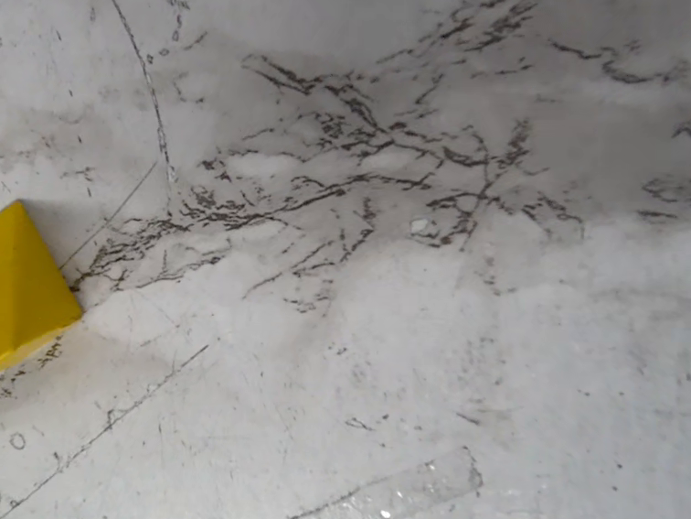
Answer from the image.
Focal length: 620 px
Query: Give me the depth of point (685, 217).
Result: 17.8 cm from the camera.
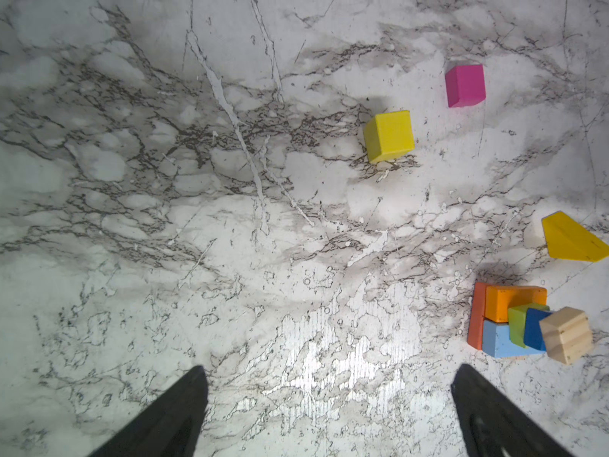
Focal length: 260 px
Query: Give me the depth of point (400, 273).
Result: 23.3 cm from the camera.
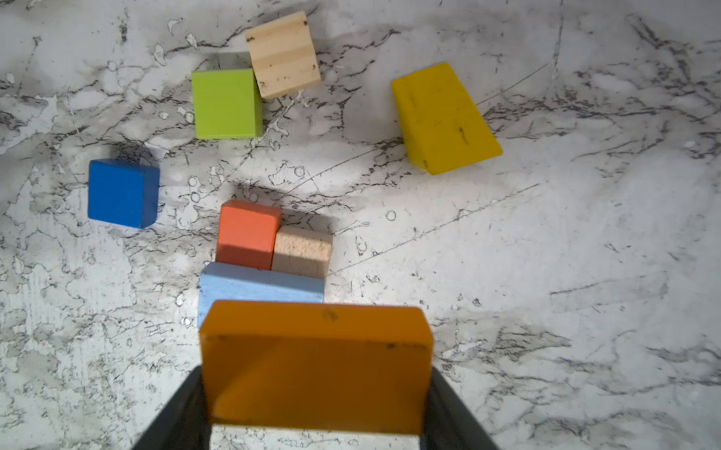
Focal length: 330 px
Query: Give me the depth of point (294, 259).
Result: 16.8 cm from the camera.
